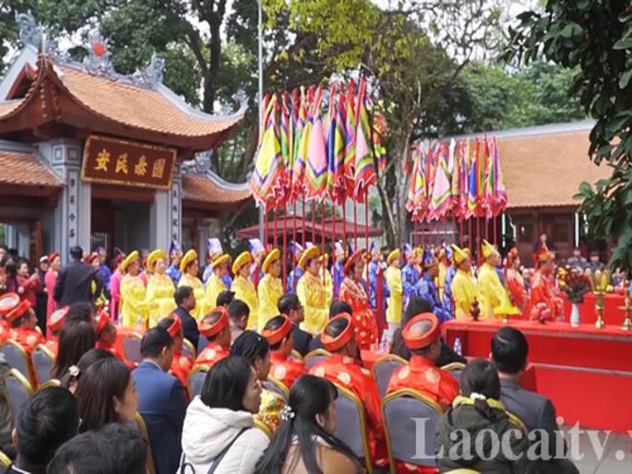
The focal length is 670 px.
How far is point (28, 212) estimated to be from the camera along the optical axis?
555 inches

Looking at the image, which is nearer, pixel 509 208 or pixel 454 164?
pixel 454 164

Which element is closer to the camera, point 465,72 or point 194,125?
point 194,125

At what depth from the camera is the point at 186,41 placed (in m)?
21.2

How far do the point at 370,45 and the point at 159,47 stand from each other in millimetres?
8051

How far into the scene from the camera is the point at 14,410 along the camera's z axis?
4.01 m

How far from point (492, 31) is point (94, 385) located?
14.7 meters

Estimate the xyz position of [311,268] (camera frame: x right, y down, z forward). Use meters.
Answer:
(-0.06, 0.39, 8.18)

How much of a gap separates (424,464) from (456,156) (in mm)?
9067

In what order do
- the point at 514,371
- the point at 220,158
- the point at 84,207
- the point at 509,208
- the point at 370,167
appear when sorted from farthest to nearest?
the point at 220,158
the point at 509,208
the point at 84,207
the point at 370,167
the point at 514,371

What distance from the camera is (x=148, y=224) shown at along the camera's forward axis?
53.6 feet

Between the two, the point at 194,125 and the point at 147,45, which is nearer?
the point at 194,125

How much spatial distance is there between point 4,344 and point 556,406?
454 centimetres

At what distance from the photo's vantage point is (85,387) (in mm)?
2703

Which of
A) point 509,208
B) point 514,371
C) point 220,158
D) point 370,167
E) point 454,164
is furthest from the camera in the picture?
point 220,158

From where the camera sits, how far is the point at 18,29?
18.3 meters

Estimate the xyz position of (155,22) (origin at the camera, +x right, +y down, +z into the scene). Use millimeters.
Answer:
(-4777, -6404, 20007)

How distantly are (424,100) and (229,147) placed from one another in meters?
11.1

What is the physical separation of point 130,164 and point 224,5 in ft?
28.1

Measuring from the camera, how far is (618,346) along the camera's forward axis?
5473mm

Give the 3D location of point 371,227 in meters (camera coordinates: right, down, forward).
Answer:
(1.97, -0.35, 23.55)

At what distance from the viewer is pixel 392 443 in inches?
130

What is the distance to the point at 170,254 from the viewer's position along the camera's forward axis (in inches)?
576
